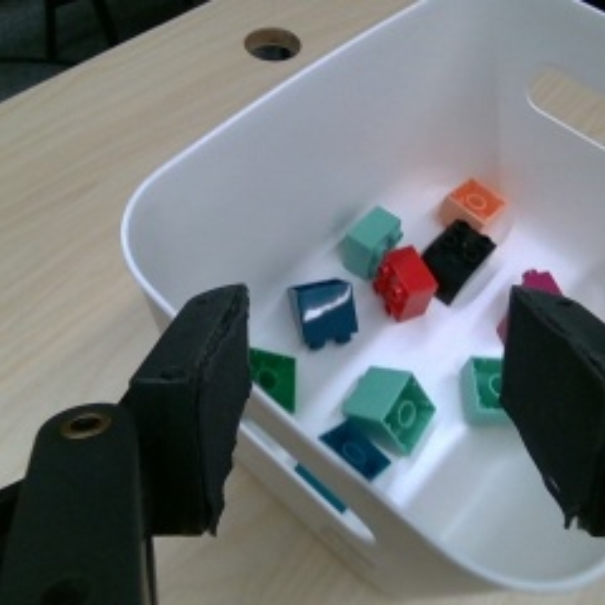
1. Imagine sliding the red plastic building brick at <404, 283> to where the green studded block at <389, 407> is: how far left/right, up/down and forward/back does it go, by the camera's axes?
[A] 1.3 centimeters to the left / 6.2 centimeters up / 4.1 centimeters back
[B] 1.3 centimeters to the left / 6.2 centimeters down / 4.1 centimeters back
[B] 1.3 centimeters to the left / 6.2 centimeters down / 4.1 centimeters back
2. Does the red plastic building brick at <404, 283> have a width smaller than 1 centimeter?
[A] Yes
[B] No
[B] No
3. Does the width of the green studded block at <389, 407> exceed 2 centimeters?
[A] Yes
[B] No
[A] Yes
